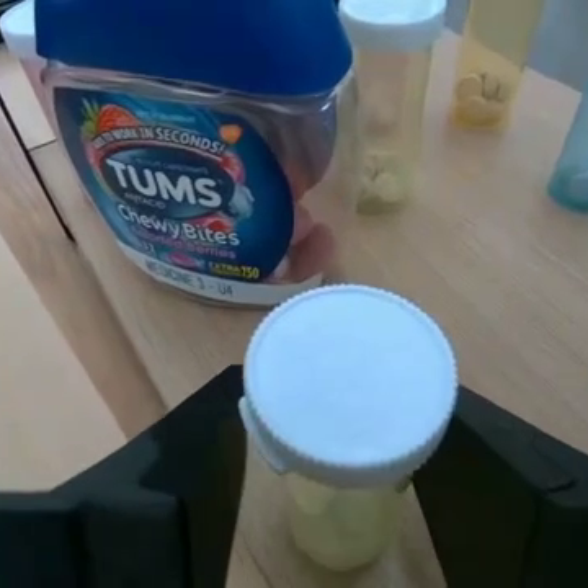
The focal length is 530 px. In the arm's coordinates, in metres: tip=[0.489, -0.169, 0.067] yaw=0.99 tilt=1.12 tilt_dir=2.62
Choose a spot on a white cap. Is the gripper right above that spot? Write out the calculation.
White cap: at (348, 384)
Going straight down, the gripper lands at: (339, 517)
Gap right in the image ≈ 0.003 m
Gap up in the image ≈ -0.021 m (as if seen from straight overhead; perspective puts the point's pixel above the landing spot)
Image right, in the arm's axes = (cos(yaw), sin(yaw)) = (cos(0.99), sin(0.99)) = (0.549, 0.836)
Image up, in the arm's axes = (-sin(yaw), cos(yaw)) = (-0.836, 0.549)
Move = gap right × image right + gap up × image up = 0.003 × (0.549, 0.836) + (-0.021) × (-0.836, 0.549) = (0.019, -0.009) m
New position = tip + move = (0.489, -0.169) + (0.019, -0.009) = (0.508, -0.178) m
Distance to move = √(0.019² + (-0.009)²) = 0.021 m
Lined up (within 0.02 m)? 0.021 ≥ 0.02, so no
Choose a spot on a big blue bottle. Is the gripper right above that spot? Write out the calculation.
Big blue bottle: at (196, 147)
Going straight down, the gripper lands at: (339, 517)
Gap right in the image ≈ -0.023 m
Gap up in the image ≈ 0.035 m
Image right, in the arm's axes = (cos(yaw), sin(yaw)) = (cos(0.99), sin(0.99)) = (0.549, 0.836)
Image up, in the arm's axes = (-sin(yaw), cos(yaw)) = (-0.836, 0.549)
Move = gap right × image right + gap up × image up = -0.023 × (0.549, 0.836) + 0.035 × (-0.836, 0.549) = (-0.042, 0.000) m
New position = tip + move = (0.489, -0.169) + (-0.042, 0.000) = (0.447, -0.169) m
Distance to move = √((-0.042)² + 0.000²) = 0.042 m
Lined up (within 0.02 m)? 0.042 ≥ 0.02, so no
